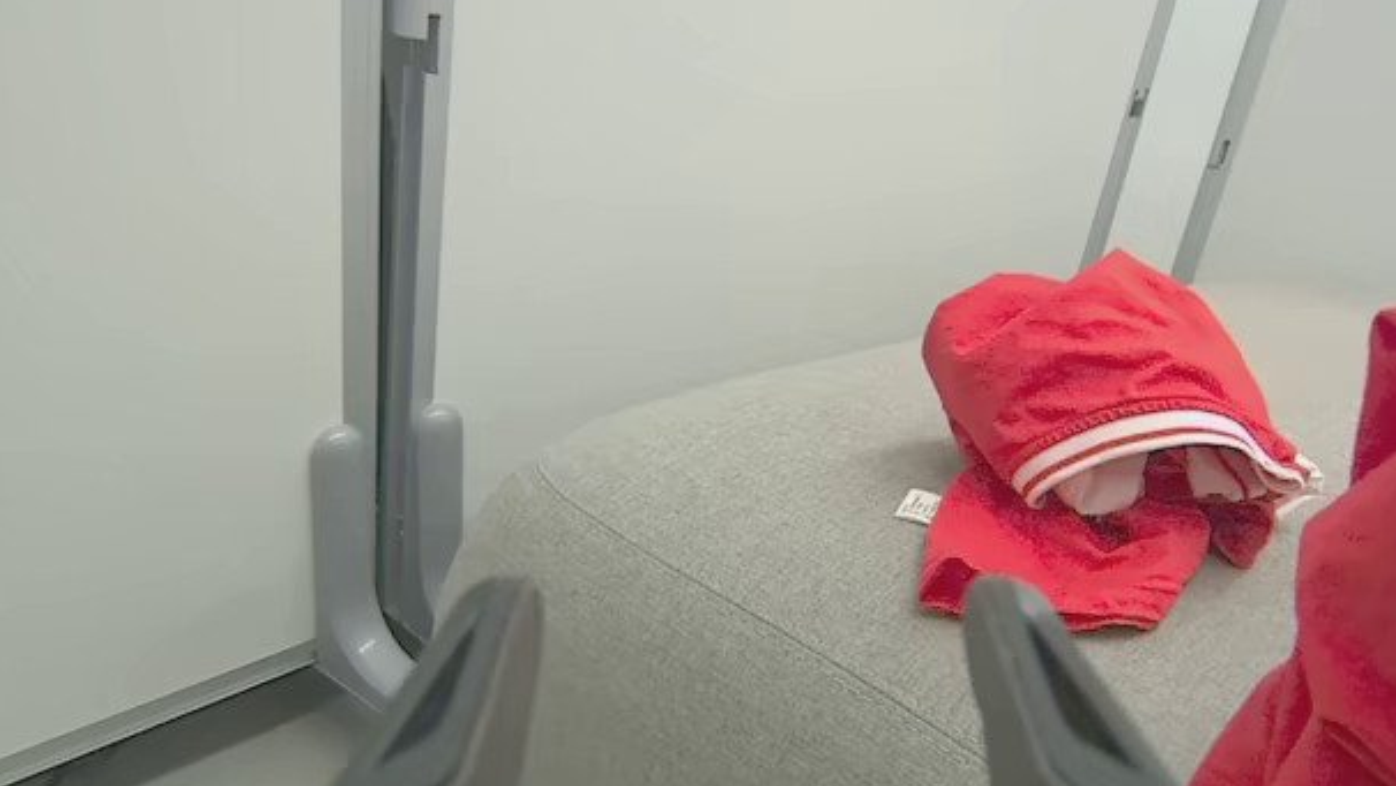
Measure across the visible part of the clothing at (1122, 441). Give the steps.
Physical size ≈ 13.3 cm
Edges: (957, 438), (1291, 445)
Size in the image = √((1291 − 957)² + (445 − 438)²) = 334 px
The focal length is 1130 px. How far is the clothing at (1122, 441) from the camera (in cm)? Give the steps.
Distance from the camera = focal length × physical size / size in the image = 1130 × 13.3 / 334 = 45.0 cm
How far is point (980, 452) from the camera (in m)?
0.496
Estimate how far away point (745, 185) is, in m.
0.955
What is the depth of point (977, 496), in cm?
48.3
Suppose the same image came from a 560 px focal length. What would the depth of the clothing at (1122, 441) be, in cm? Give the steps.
Distance from the camera = focal length × physical size / size in the image = 560 × 13.3 / 334 = 22.3 cm
